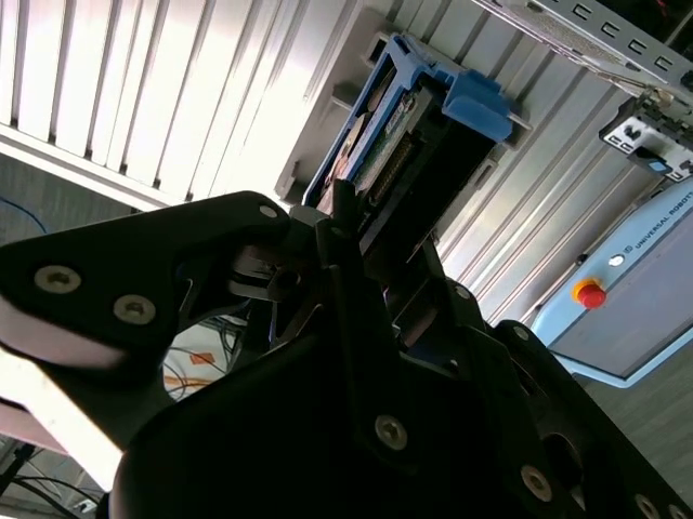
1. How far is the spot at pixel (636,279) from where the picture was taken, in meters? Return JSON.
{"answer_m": 0.523}
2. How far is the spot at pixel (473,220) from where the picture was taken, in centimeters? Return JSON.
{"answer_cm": 52.4}
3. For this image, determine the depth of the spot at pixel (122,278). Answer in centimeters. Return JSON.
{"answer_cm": 7.5}
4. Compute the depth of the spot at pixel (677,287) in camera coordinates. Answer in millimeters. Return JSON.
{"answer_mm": 539}
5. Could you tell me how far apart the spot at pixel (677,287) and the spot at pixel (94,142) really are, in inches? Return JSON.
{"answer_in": 28.7}
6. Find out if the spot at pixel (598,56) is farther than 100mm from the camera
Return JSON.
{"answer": true}
